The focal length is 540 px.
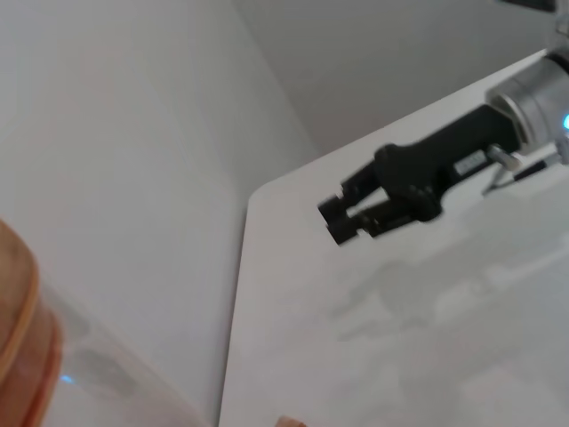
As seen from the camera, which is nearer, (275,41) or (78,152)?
(78,152)

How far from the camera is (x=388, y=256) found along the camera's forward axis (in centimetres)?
56.5

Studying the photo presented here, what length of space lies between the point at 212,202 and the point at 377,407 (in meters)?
0.332

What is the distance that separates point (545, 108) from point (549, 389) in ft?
0.639

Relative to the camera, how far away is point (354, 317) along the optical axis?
52.6cm

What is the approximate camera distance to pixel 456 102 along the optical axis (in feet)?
2.281

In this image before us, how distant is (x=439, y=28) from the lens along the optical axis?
972 mm

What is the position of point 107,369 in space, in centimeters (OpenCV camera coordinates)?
(-13.0, 11.7, 41.6)

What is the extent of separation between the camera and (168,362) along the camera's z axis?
48.9cm

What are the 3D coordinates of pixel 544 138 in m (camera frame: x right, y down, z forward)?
(0.172, -0.050, 0.353)

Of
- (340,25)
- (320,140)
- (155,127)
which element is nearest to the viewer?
(155,127)

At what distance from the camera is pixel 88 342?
407 millimetres

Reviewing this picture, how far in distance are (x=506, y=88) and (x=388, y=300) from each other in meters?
0.234

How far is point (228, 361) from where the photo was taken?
0.575 m

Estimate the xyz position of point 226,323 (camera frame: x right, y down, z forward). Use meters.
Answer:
(-0.058, 0.120, 0.608)

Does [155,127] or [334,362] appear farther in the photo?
[155,127]

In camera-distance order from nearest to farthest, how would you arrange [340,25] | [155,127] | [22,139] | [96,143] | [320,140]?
[22,139] < [96,143] < [155,127] < [340,25] < [320,140]

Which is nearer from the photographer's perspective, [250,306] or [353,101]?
[250,306]

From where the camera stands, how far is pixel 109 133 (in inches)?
20.41

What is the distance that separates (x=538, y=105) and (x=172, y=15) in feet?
1.776

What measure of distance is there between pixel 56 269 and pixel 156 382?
13.6cm

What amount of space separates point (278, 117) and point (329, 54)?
0.149 m

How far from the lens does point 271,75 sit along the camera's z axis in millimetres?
1057
